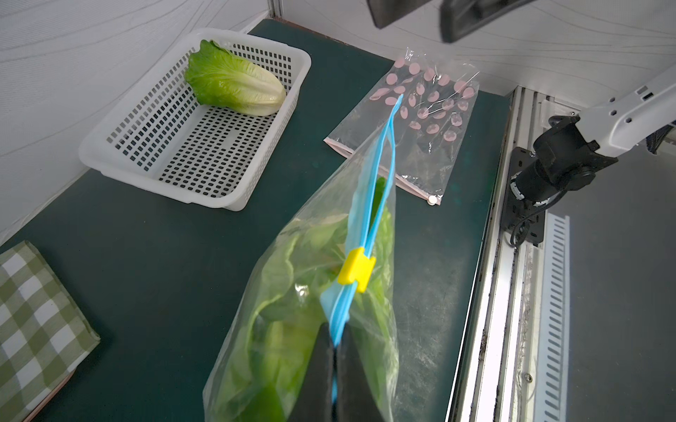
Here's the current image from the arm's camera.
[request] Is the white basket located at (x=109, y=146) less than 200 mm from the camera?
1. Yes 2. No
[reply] 2. No
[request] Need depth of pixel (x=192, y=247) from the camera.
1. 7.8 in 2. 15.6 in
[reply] 2. 15.6 in
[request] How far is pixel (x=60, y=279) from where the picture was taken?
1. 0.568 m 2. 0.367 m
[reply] 2. 0.367 m
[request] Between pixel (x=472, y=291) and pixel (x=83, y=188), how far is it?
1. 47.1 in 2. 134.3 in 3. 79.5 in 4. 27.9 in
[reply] 4. 27.9 in
